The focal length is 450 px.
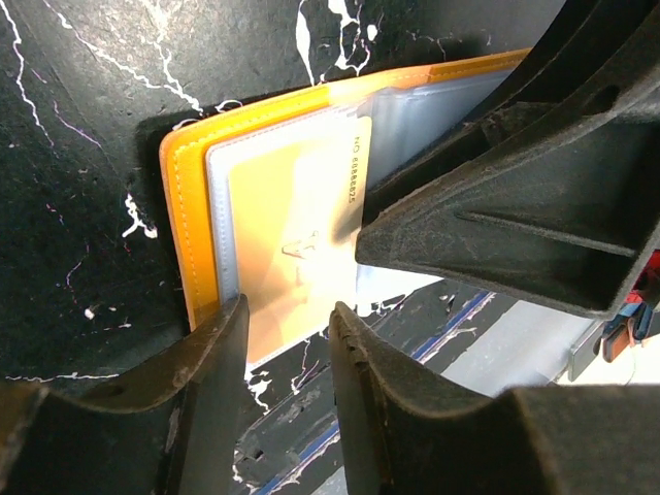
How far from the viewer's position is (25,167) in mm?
94

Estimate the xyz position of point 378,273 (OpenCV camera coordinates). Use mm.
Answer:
(20, 11, 193)

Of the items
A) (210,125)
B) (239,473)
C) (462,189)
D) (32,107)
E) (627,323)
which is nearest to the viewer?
(32,107)

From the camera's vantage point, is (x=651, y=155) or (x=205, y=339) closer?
(x=205, y=339)

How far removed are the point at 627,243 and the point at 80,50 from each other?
149mm

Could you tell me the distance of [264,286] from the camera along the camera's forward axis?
151 mm

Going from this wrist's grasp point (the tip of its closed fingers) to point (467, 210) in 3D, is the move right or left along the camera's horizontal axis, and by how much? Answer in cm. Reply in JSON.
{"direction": "right", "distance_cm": 5.7}

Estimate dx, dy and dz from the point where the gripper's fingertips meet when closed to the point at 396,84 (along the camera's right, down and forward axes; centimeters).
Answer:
(3.7, -7.3, 0.2)

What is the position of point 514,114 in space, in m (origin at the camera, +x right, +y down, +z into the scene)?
(0.060, -0.043, 0.152)

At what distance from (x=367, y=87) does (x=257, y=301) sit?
0.08 m

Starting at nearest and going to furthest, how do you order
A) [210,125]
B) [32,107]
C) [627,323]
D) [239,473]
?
[32,107], [210,125], [239,473], [627,323]

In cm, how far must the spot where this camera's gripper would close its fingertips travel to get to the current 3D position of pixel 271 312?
1.4

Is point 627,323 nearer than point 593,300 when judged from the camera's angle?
No

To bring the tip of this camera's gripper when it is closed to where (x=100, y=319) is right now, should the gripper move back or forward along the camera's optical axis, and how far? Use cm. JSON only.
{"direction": "back", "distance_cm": 2.3}

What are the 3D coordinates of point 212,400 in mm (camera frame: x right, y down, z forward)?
(-22, 29, 82)

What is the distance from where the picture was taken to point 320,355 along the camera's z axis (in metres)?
0.22

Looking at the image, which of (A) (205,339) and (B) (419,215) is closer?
(A) (205,339)

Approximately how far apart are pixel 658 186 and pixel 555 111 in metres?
0.03

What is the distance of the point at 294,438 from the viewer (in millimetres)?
249

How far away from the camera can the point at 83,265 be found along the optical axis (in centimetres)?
11.4

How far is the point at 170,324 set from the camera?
14.4 cm

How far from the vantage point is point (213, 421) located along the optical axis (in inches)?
3.29

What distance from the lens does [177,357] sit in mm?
89

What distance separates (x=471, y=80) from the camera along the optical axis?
16.8cm

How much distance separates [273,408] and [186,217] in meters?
0.13

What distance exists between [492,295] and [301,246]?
222 mm

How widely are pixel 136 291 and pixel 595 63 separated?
15.8 centimetres
